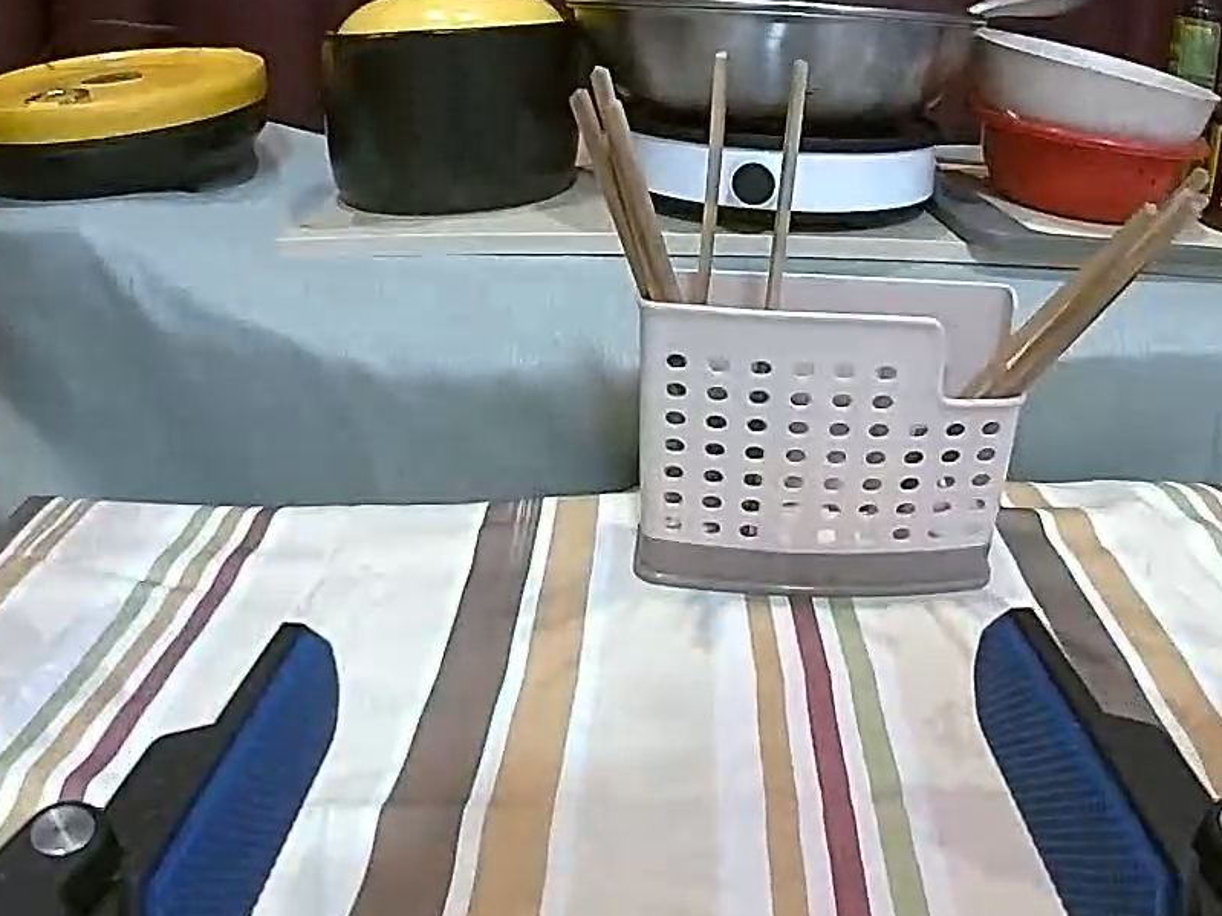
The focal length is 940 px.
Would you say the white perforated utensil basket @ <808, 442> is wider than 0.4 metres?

No

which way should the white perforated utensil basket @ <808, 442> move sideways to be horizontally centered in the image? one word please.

Left

